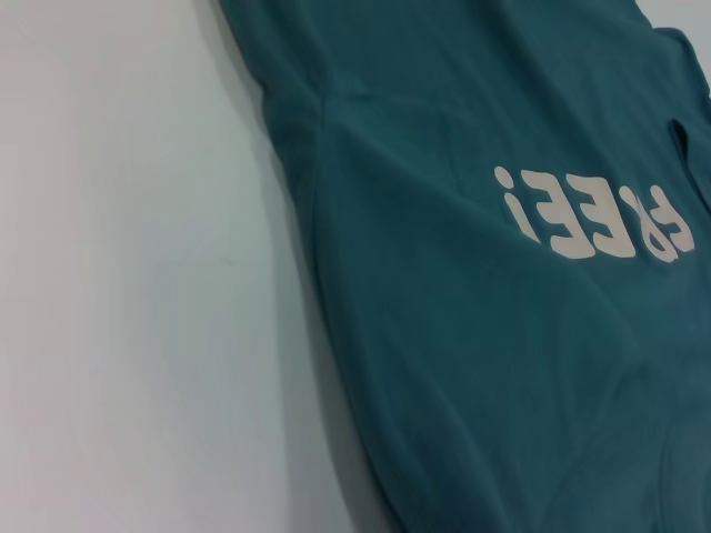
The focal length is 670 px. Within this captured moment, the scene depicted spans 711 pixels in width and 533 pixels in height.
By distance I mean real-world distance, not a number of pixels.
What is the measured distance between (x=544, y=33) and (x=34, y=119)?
35.1 cm

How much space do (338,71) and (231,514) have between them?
0.652 feet

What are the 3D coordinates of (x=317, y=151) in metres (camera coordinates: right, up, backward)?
(-0.012, 0.046, -0.261)

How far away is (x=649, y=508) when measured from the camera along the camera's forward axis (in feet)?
0.891

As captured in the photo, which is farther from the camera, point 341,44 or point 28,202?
point 341,44

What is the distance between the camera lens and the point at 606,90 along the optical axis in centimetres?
46.7

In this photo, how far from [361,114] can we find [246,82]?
0.053 metres

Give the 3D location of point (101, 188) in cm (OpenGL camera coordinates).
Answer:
(-7.8, 2.6, -21.5)

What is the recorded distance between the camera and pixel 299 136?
26.7cm

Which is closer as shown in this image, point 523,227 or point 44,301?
point 44,301

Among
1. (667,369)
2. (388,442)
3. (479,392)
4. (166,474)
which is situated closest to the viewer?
(166,474)

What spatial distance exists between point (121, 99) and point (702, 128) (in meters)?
0.458

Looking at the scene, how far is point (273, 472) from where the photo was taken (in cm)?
19.7

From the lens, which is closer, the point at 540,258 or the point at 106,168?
the point at 106,168

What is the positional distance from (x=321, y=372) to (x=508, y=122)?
211mm

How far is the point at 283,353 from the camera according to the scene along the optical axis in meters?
0.220

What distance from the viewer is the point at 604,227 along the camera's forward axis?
0.373 meters

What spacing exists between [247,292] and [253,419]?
4.4 cm

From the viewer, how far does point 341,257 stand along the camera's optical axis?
23.9 centimetres

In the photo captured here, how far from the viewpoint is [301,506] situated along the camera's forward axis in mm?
197

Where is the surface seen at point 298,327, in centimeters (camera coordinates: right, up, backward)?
(-1.7, -1.9, -22.9)

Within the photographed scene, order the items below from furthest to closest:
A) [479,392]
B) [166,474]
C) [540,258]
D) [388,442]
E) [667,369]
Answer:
[667,369] → [540,258] → [479,392] → [388,442] → [166,474]

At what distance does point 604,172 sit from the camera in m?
0.398
